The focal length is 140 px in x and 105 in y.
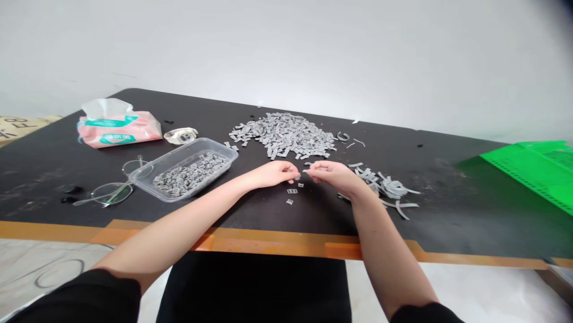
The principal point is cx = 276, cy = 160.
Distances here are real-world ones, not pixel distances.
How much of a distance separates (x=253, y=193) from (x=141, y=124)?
34.7cm

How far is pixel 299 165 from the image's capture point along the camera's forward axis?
388 millimetres

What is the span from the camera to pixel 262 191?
32.0 centimetres

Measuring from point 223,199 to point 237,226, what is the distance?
0.297ft

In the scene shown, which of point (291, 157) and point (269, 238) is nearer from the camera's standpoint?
point (269, 238)

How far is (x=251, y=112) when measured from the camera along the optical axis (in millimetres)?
526

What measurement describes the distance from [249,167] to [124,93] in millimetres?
522

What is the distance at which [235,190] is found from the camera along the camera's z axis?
23.4 cm

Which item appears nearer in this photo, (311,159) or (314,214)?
(314,214)

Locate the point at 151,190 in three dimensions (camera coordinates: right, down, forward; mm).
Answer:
(-211, 67, 237)

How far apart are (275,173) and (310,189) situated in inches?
5.25

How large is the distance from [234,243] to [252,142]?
12.58 inches

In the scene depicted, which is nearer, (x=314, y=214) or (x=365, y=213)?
(x=365, y=213)

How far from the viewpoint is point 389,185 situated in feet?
1.229

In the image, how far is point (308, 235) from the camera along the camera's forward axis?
271 mm

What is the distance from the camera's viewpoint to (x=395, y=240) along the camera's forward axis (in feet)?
0.744

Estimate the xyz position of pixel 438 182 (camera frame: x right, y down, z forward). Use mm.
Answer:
(498, 87, 431)

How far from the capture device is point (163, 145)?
372mm

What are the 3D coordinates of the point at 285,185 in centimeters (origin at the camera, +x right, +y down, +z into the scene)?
(2.2, 7.9, 33.8)

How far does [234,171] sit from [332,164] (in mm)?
233

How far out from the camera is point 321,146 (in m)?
0.442
